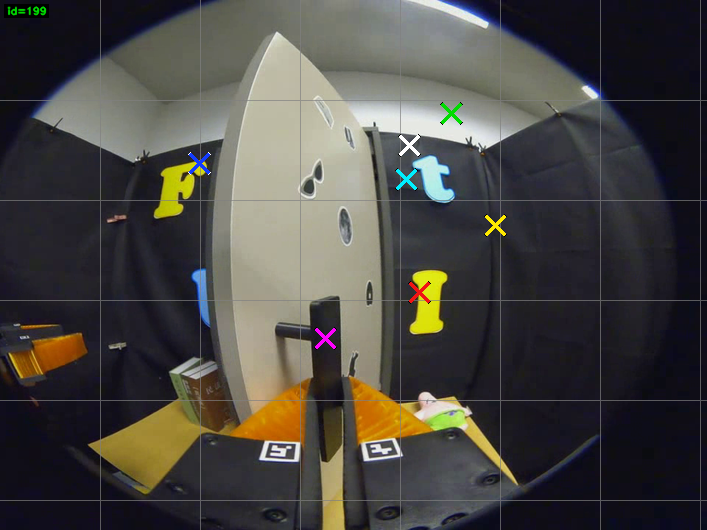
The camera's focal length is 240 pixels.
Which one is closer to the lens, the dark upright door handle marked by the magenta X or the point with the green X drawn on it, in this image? dark upright door handle marked by the magenta X
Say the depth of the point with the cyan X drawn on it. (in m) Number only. 0.968
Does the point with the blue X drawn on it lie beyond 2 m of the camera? no
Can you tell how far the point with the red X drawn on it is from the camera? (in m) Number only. 0.977
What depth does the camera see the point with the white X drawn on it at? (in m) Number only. 0.999
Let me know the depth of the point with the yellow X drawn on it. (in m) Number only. 1.019
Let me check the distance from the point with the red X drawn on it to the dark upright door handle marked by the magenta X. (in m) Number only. 0.909
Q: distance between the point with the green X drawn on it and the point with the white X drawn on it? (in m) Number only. 0.519
